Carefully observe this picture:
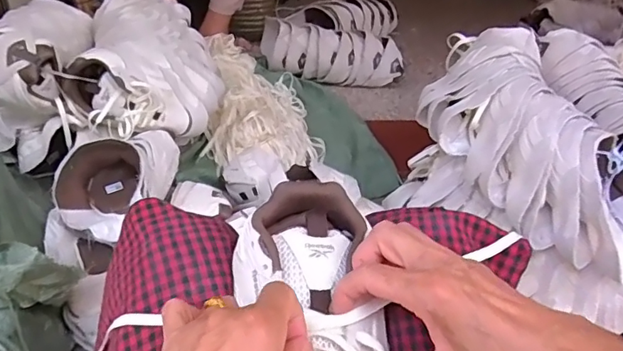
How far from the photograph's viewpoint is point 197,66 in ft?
3.136

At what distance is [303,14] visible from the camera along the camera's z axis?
1448 mm

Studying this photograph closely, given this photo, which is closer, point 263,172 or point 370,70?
point 263,172

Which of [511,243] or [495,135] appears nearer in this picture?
[511,243]

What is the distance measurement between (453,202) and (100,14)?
2.539 ft

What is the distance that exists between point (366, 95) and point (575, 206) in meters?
0.757

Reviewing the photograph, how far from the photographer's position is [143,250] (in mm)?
396

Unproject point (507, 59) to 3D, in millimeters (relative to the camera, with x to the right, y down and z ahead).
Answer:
(309, -183, 776)

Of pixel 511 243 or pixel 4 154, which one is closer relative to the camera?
pixel 511 243

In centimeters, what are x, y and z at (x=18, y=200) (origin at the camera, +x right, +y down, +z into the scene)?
(-44.4, 3.7, 74.1)

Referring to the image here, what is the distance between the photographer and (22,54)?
71.8 centimetres

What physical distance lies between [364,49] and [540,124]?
69.2 centimetres

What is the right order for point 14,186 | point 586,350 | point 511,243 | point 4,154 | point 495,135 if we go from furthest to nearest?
point 4,154, point 14,186, point 495,135, point 511,243, point 586,350

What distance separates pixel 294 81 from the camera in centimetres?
130.7

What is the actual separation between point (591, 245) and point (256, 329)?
56.1cm

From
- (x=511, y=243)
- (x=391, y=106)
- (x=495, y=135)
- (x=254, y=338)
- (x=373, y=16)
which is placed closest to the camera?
(x=254, y=338)

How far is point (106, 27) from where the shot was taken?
0.939m

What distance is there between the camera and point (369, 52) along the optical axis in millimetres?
1291

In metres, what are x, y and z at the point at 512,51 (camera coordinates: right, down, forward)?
(0.318, -0.198, 0.778)

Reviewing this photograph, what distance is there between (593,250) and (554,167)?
11.6 cm

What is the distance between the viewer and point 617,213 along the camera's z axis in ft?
2.537

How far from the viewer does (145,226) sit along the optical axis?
406 mm

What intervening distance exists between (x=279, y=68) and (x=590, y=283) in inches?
35.42
